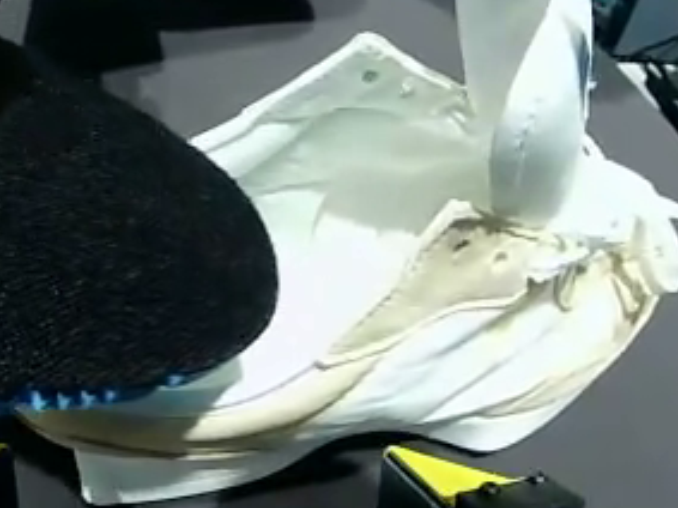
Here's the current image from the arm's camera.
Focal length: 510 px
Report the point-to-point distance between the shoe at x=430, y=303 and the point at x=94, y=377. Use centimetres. 7.3cm
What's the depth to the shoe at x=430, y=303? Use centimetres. 11.2cm
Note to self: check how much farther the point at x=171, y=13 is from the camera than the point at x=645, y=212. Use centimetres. 16.8cm
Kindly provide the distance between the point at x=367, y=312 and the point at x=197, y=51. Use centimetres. 26.1cm
